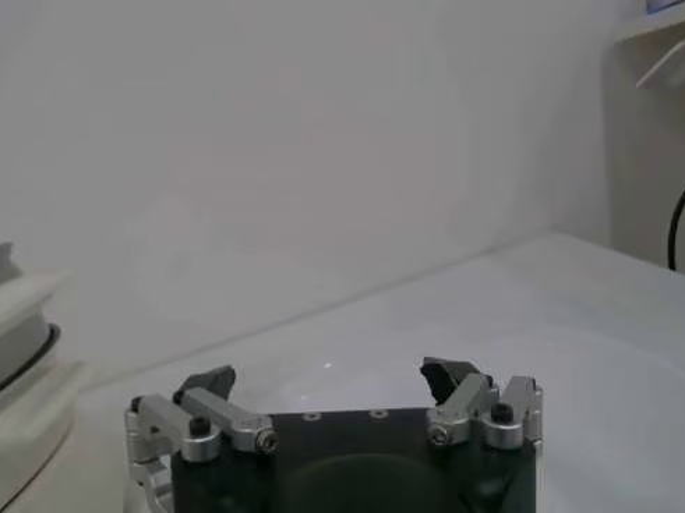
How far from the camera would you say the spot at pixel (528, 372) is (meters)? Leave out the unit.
0.358

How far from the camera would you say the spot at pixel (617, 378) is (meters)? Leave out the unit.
0.322

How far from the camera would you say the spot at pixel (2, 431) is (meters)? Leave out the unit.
0.217

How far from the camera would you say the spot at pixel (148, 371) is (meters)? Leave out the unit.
0.605

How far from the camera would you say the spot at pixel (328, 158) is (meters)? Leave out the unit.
0.557

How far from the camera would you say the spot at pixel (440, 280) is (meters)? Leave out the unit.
0.591

